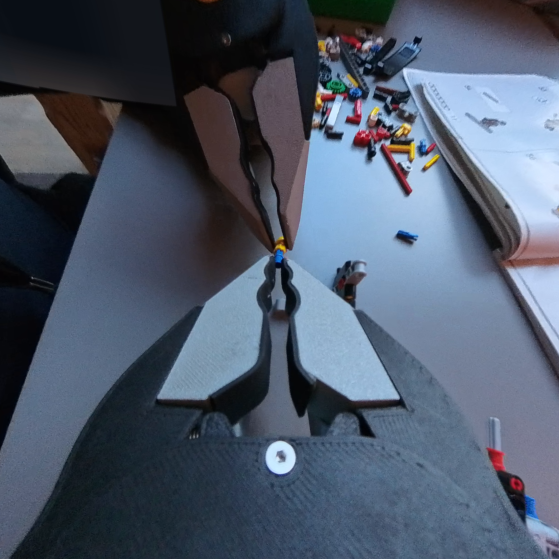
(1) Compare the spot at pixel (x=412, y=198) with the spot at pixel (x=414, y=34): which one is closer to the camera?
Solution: Measured from the camera, the closer of the spot at pixel (x=412, y=198) and the spot at pixel (x=414, y=34) is the spot at pixel (x=412, y=198).
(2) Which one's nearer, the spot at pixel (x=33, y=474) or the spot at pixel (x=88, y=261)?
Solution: In this photo, of the spot at pixel (x=33, y=474) and the spot at pixel (x=88, y=261), the one closer to the camera is the spot at pixel (x=33, y=474).
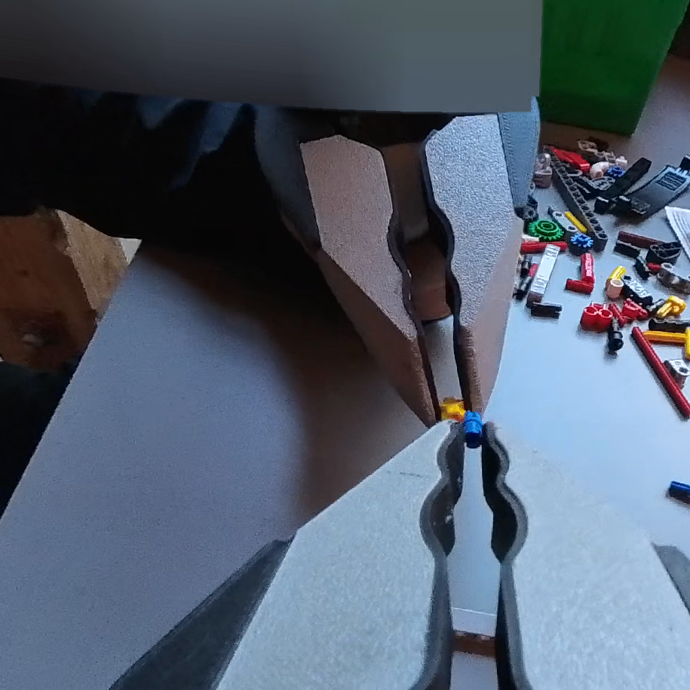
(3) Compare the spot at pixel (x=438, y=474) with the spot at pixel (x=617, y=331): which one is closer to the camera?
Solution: Measured from the camera, the closer of the spot at pixel (x=438, y=474) and the spot at pixel (x=617, y=331) is the spot at pixel (x=438, y=474).
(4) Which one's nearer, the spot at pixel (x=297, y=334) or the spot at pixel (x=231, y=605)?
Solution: In this photo, of the spot at pixel (x=297, y=334) and the spot at pixel (x=231, y=605), the one closer to the camera is the spot at pixel (x=231, y=605).
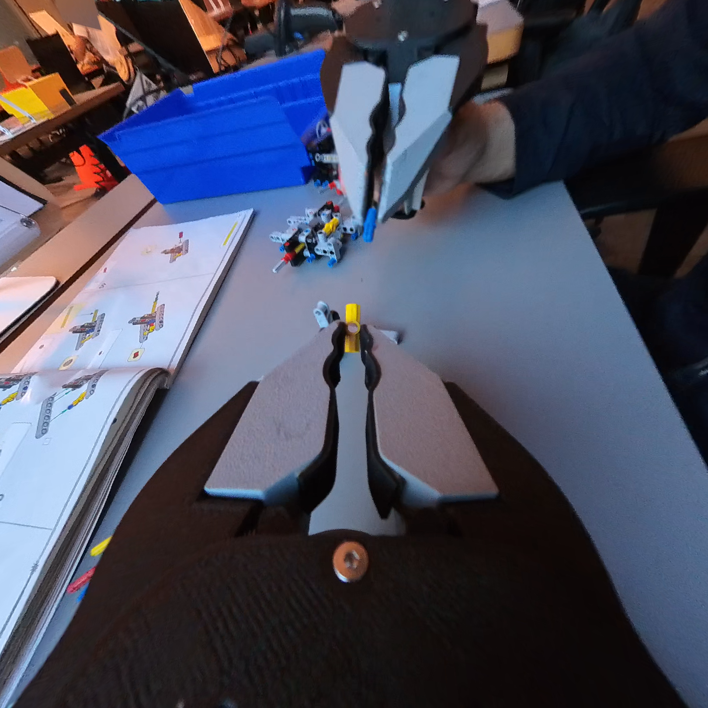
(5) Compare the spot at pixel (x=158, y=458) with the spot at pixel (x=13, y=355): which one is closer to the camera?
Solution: Measured from the camera, the closer of the spot at pixel (x=158, y=458) and the spot at pixel (x=13, y=355) is the spot at pixel (x=158, y=458).
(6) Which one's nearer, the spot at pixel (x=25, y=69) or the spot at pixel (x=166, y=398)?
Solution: In this photo, of the spot at pixel (x=25, y=69) and the spot at pixel (x=166, y=398), the one closer to the camera is the spot at pixel (x=166, y=398).
